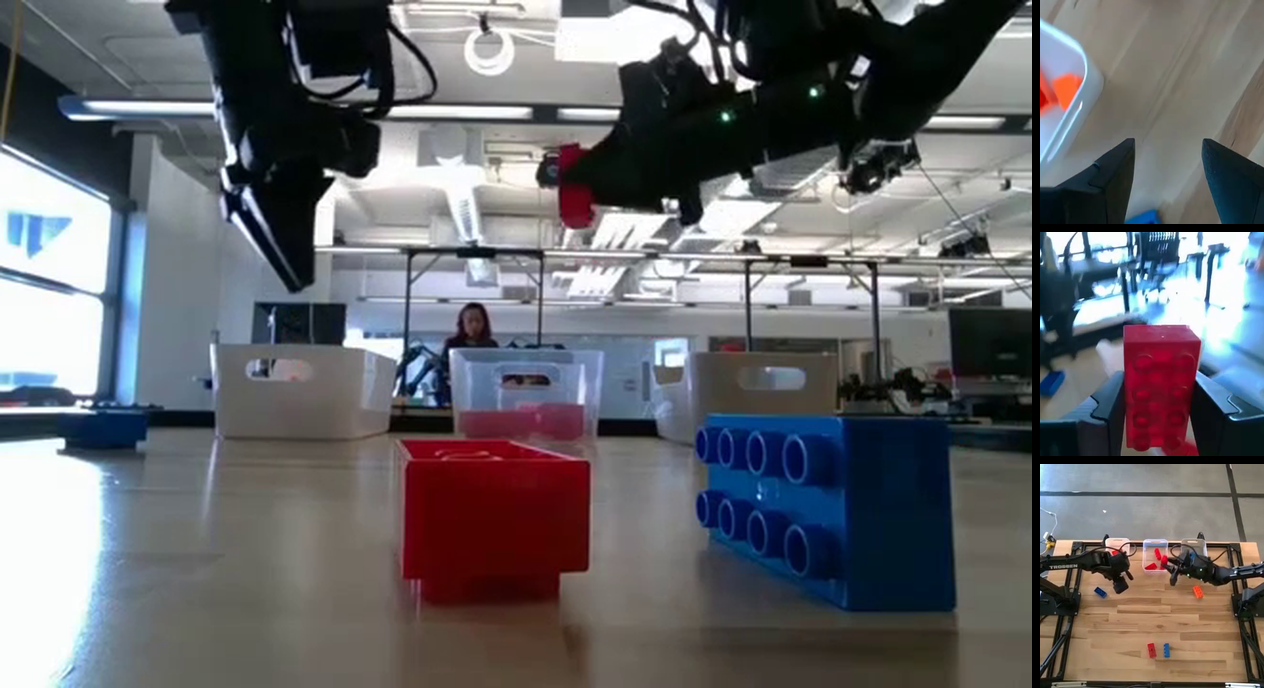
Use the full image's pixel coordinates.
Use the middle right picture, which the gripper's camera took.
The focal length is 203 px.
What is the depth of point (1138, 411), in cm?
9.1
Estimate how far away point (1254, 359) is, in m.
1.878
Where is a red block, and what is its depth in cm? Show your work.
Position in the image: (1162, 381)
Endpoints: (1124, 387), (1193, 387)
Size in pixels = 1193 − 1124 = 69 px
Physical size ≈ 3.0 cm
Distance from the camera = focal length × physical size / size in pixels = 203 × 3.0 / 69 = 8.8 cm
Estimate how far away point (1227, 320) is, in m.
2.682
